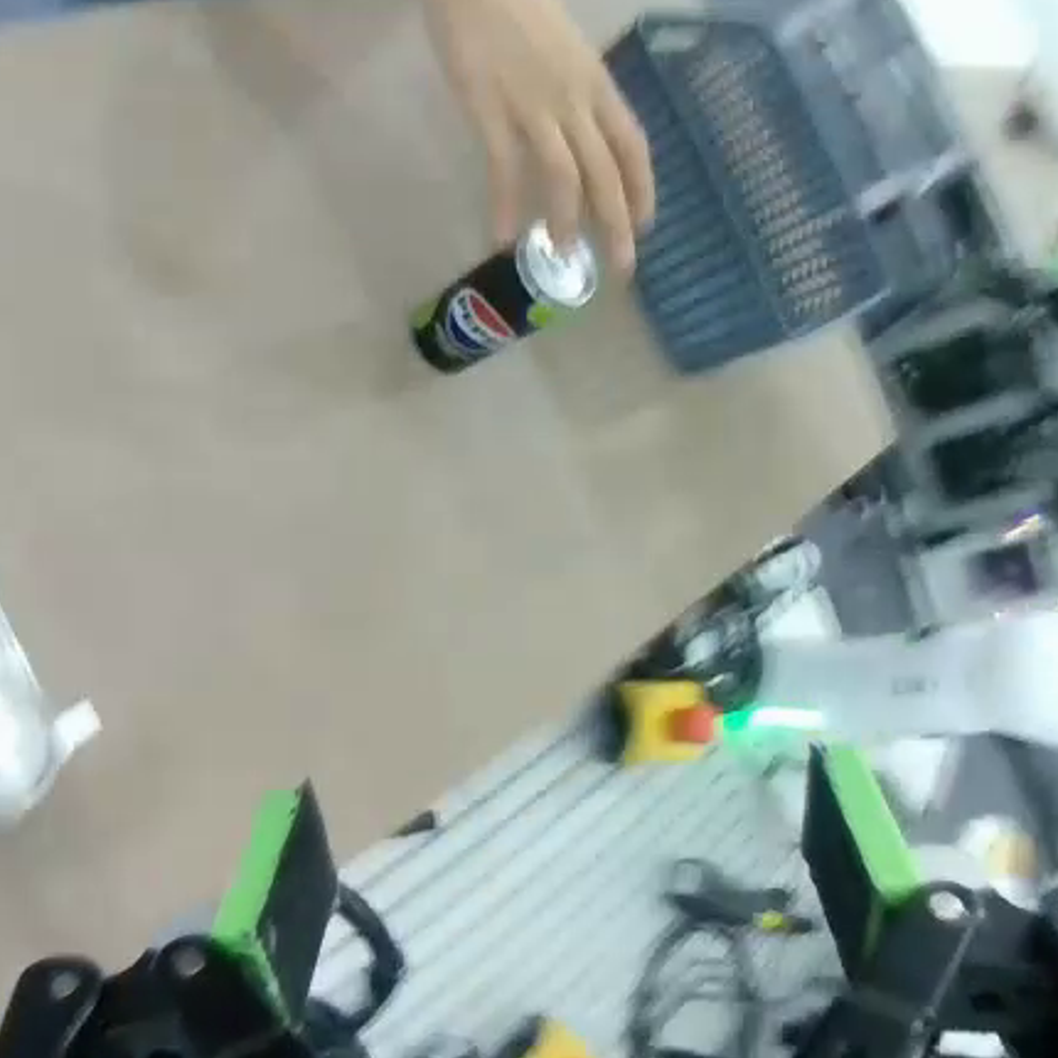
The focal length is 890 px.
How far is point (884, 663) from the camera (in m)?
0.825
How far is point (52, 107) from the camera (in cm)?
48.0
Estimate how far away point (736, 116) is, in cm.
78.9
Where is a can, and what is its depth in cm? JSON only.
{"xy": [505, 311], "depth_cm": 53.6}
